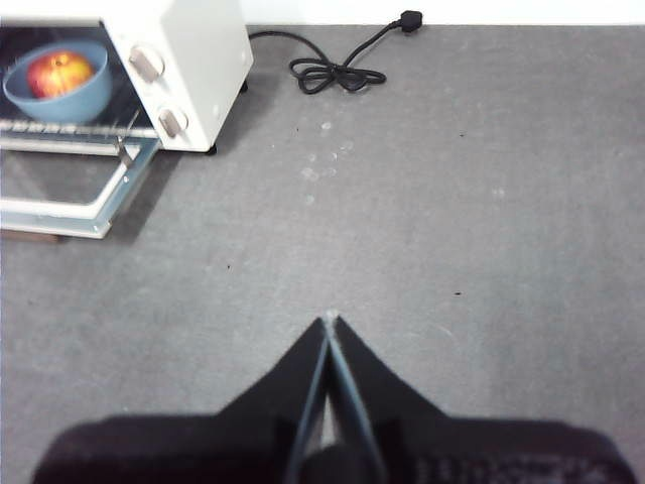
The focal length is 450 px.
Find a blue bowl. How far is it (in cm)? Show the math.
Location: (84, 103)
Edge pixels: (57, 42), (57, 122)
Apparent size = 122 − 42 = 80 px
Real size ≈ 9.7 cm
Depth = focal length × real size ÷ apparent size = 450 × 9.7 ÷ 80 = 54.6 cm
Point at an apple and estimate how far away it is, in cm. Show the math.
Location: (56, 73)
Edge pixels: (29, 86), (85, 58)
Apparent size = √((85 − 29)² + (86 − 58)²) = 63 px
Real size ≈ 7.0 cm
Depth = focal length × real size ÷ apparent size = 450 × 7.0 ÷ 63 = 50.0 cm
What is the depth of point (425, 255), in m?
0.49
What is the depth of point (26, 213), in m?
0.53
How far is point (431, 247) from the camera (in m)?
0.49
